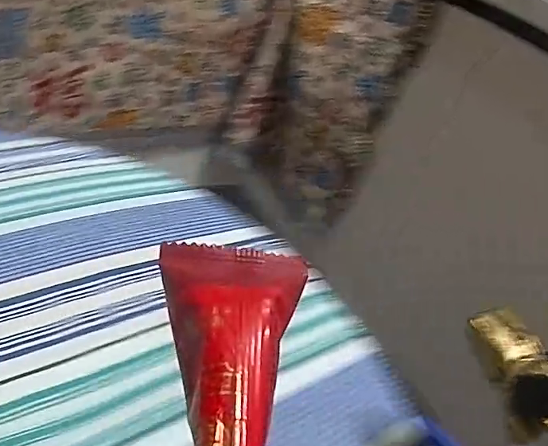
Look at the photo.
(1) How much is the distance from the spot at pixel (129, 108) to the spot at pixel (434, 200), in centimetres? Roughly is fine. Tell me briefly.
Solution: 61 cm
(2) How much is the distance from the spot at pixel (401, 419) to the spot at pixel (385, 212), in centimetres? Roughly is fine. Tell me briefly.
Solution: 65 cm
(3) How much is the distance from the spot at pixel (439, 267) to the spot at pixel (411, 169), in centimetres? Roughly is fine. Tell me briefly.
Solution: 18 cm
